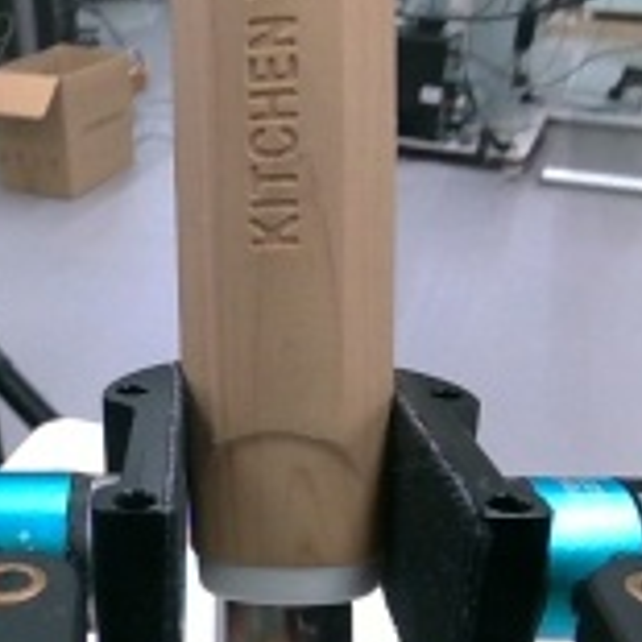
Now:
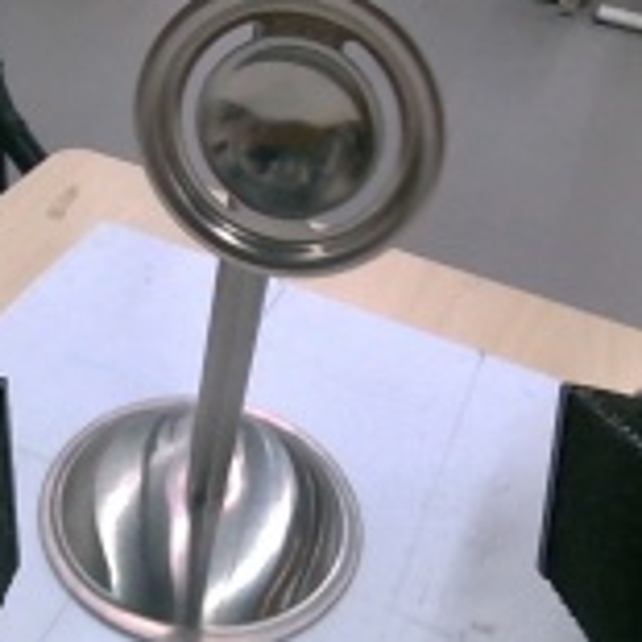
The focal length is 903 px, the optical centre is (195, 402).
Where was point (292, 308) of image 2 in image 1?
hidden
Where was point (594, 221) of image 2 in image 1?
[579, 375]
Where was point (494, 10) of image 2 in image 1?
[444, 185]
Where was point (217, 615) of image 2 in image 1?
out of view
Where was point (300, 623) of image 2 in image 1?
out of view
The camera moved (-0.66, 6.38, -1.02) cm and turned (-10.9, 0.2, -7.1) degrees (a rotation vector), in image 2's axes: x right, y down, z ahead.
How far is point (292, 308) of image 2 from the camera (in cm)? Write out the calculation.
Match in image 1: hidden, so can't triangulate
Estimated depth ≈ 53.8 cm
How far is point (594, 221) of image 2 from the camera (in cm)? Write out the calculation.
Match in image 1: (579, 375)
Lens distortion: small
Corrected for the turn = (579, 375) rotated by (10.9, -0.2, 7.1) degrees = (594, 250)
Parallax in y = 250 - 221 = 29 px
Pixels from centre = 250 - 402 = -152 px
Depth = (focal length · move down - pixels from centre · move ahead) / parallax = (903 · 6.38 - (-152) · (-1.02)) / 29 = (5761.14 - 155.04) / 29 = 5606.1 / 29 = 193.3 cm
